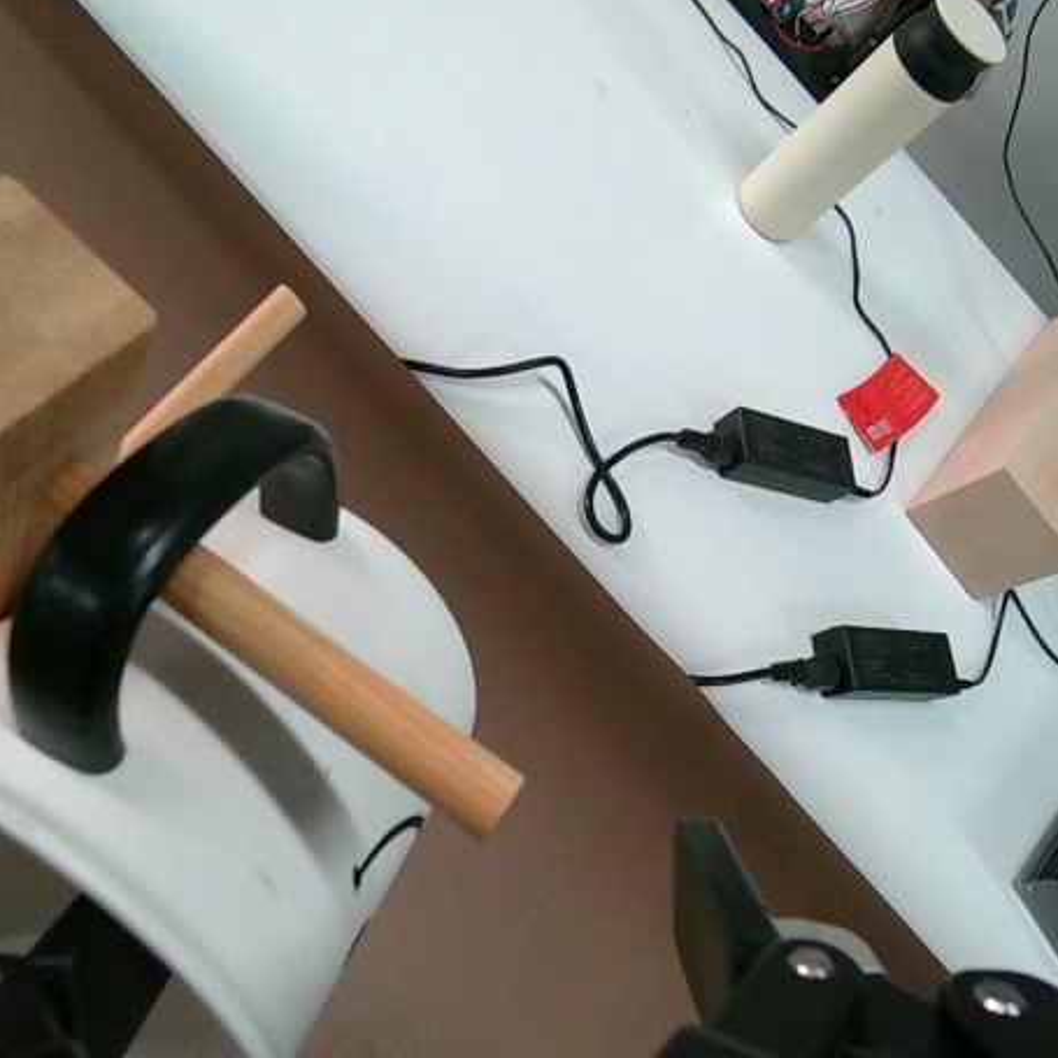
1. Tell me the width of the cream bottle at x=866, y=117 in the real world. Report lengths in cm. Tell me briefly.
6.7 centimetres, roughly.
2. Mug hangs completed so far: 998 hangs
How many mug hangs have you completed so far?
I have completed 998 mug hangs so far.
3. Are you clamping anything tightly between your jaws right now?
No, your jaws are spread apart and not clamped on anything.
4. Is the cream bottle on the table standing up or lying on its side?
Standing upright
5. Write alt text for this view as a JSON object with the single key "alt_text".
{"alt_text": "A white mug with a black handle hangs on a wooden peg beside a white table with a cream bottle and black power adapters."}
